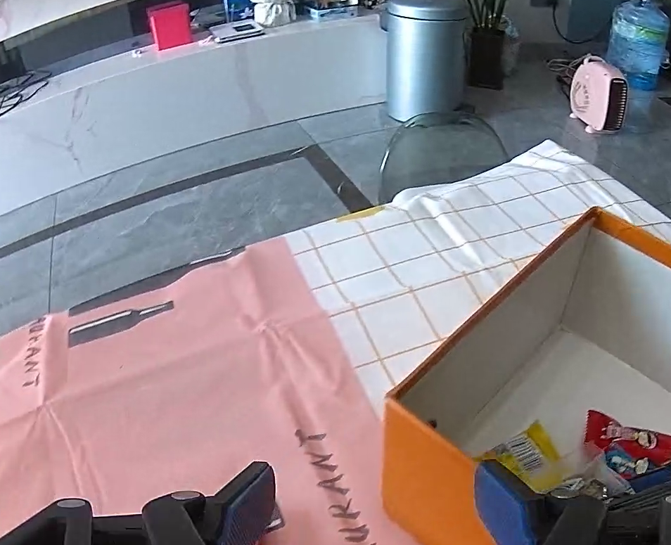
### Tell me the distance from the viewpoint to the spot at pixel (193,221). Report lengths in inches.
50.4in

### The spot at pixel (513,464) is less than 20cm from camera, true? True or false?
false

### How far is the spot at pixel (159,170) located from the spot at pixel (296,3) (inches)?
28.3in

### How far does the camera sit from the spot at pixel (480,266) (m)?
0.435m

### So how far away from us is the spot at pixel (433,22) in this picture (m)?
1.405m

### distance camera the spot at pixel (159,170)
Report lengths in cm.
149.9cm

